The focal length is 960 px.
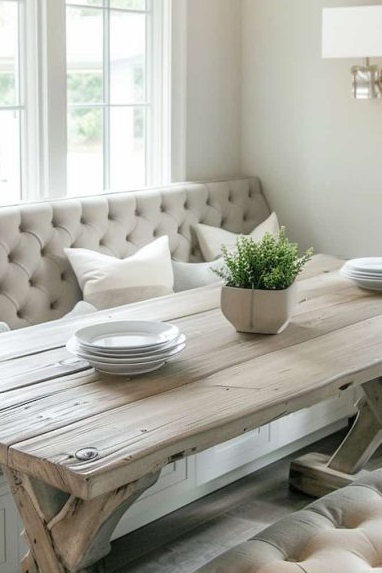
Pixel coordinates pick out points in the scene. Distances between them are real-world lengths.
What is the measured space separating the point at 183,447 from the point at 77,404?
27cm

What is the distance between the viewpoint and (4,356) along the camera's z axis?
2.25 meters

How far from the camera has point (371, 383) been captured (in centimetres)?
321

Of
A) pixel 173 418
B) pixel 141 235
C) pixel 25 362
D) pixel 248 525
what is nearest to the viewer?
pixel 173 418

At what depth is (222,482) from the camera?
11.3 feet

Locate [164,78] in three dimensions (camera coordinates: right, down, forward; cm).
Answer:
(-12, -92, 421)

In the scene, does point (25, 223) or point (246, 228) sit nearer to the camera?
point (25, 223)

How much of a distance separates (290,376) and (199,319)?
0.54m

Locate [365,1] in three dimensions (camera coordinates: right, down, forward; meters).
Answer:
(0.75, -1.23, 4.08)

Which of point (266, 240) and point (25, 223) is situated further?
point (25, 223)

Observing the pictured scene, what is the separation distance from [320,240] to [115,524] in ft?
8.44

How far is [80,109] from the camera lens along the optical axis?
3.89m

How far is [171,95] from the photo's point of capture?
4.22 m

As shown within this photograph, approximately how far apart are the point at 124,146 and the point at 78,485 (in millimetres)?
2687

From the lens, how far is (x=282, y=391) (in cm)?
201

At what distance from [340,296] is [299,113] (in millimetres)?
1718

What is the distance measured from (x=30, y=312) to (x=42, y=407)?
1534 mm

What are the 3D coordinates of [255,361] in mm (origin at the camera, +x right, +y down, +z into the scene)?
(148, 171, 2221)

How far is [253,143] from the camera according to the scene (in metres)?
4.61

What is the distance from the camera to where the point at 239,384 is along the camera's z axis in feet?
6.72

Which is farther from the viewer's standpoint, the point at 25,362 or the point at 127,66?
the point at 127,66

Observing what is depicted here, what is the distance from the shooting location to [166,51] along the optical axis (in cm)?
419

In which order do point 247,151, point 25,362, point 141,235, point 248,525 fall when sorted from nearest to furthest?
point 25,362, point 248,525, point 141,235, point 247,151
